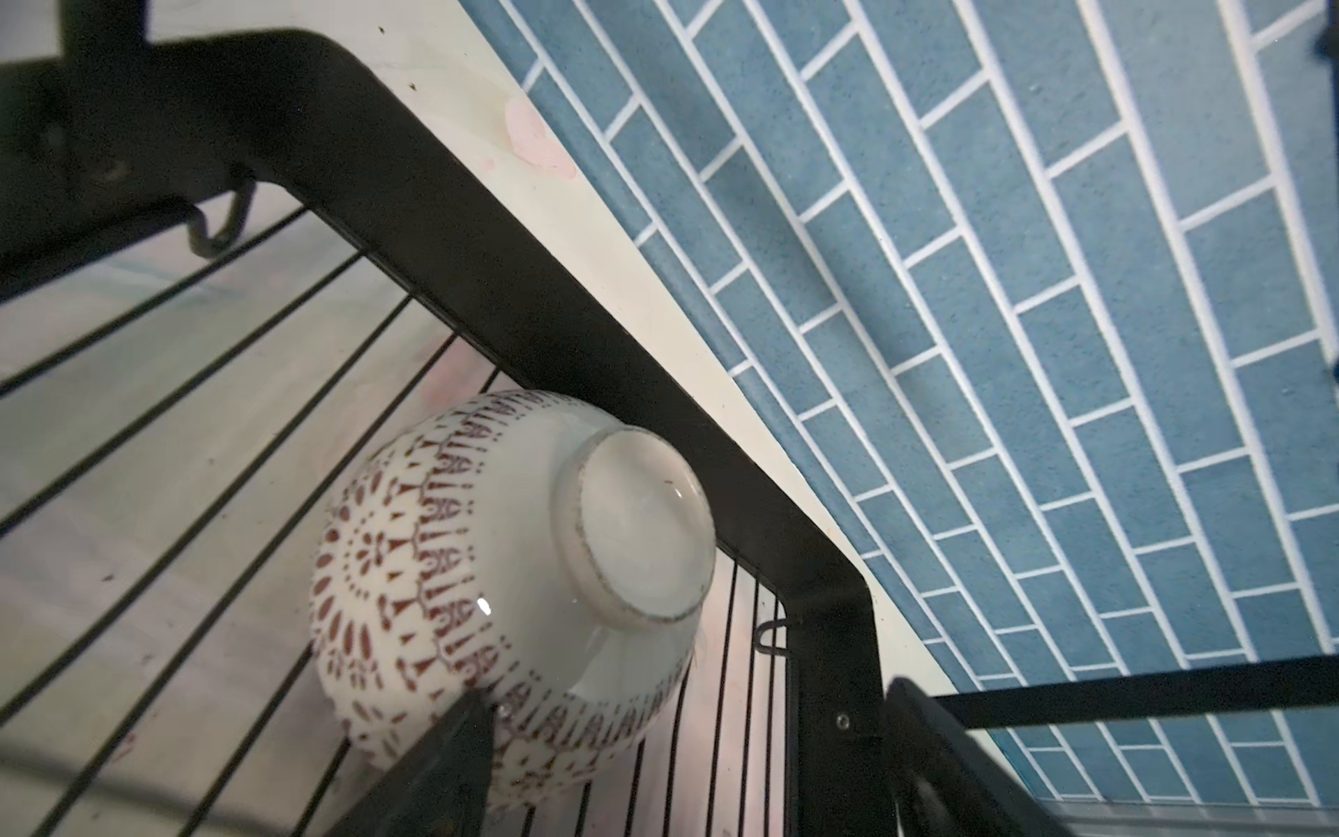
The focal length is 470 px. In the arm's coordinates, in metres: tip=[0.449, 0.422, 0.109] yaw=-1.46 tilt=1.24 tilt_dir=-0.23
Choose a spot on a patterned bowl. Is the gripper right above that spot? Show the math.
Patterned bowl: at (569, 536)
Where the gripper would land: (606, 720)
Gap right in the picture ~ -0.025 m
Gap up in the picture ~ 0.029 m
Picture right, in the arm's axes = (cos(yaw), sin(yaw)) = (cos(-1.46), sin(-1.46)) = (0.111, -0.994)
Picture up, in the arm's axes = (-sin(yaw), cos(yaw)) = (0.994, 0.111)
Move = gap right * picture right + gap up * picture up = -0.025 * (0.111, -0.994) + 0.029 * (0.994, 0.111) = (0.026, 0.028) m
New position = tip + move = (0.449, 0.422) + (0.026, 0.028) = (0.475, 0.450) m
Length of the move = sqrt(0.026**2 + 0.028**2) = 0.038 m
Lined up (within 0.02 m)? 0.038 >= 0.02, so no
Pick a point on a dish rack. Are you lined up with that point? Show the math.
Dish rack: at (253, 126)
Where the gripper would land: (606, 720)
Gap right in the picture ~ -0.121 m
Gap up in the picture ~ 0.142 m
Picture right, in the arm's axes = (cos(yaw), sin(yaw)) = (cos(-1.46), sin(-1.46)) = (0.111, -0.994)
Picture up, in the arm's axes = (-sin(yaw), cos(yaw)) = (0.994, 0.111)
Move = gap right * picture right + gap up * picture up = -0.121 * (0.111, -0.994) + 0.142 * (0.994, 0.111) = (0.128, 0.136) m
New position = tip + move = (0.449, 0.422) + (0.128, 0.136) = (0.577, 0.558) m
Length of the move = sqrt(0.128**2 + 0.136**2) = 0.187 m
Lined up (within 0.02 m)? 0.187 >= 0.02, so no
